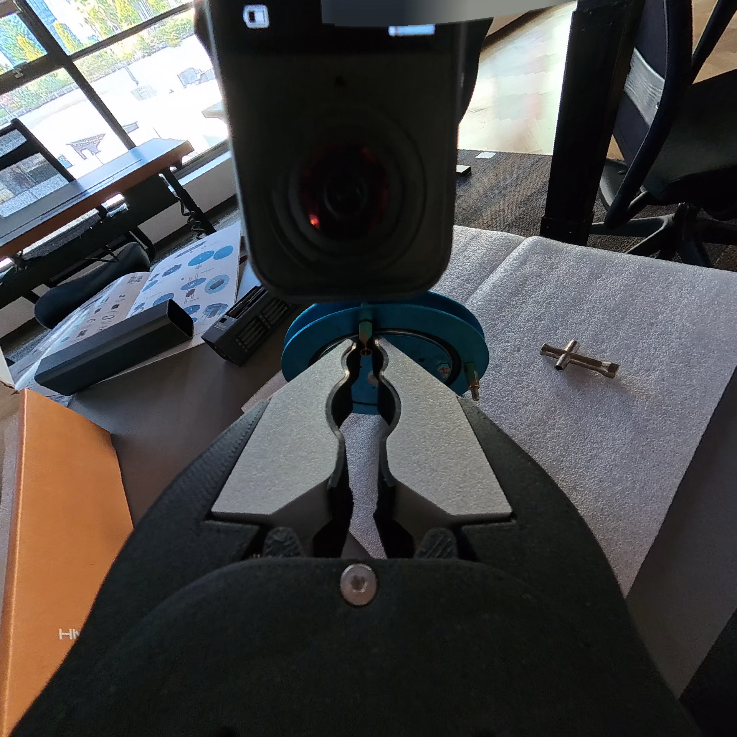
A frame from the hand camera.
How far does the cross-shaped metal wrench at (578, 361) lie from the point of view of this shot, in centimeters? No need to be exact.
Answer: 21 centimeters
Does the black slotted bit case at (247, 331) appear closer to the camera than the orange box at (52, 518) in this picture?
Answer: nope
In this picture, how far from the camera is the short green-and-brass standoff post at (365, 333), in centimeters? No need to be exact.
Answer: 14 centimeters
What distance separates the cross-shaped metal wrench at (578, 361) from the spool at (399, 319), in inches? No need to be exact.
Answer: 6 inches
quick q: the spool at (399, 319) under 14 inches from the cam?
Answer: yep
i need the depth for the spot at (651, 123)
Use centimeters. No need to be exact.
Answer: 61 centimeters
